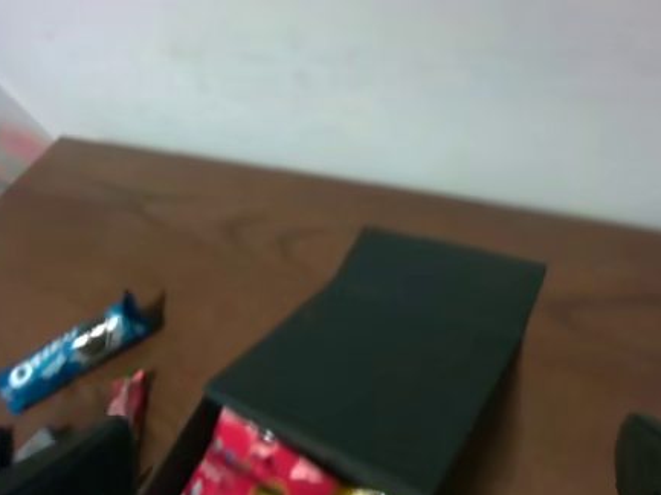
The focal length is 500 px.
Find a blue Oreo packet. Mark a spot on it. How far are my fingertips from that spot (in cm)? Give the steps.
Where the fingertips would meet: at (366, 454), depth ≈ 9.5 cm
Blue Oreo packet: at (109, 333), depth ≈ 52.4 cm
Forward = object depth - fingertip depth = 52.4 - 9.5 = 42.9 cm
Right of the fingertips ≈ -27.5 cm
Down from the fingertips ≈ 3.0 cm
Total distance = √(forward² + right² + down²) = √(42.9² + (-27.5)² + 3.0²) = 51.0 cm
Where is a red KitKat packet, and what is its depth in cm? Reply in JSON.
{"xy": [258, 491], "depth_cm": 36.0}
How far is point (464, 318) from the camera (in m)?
0.449
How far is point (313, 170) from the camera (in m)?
0.645
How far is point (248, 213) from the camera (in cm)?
62.6
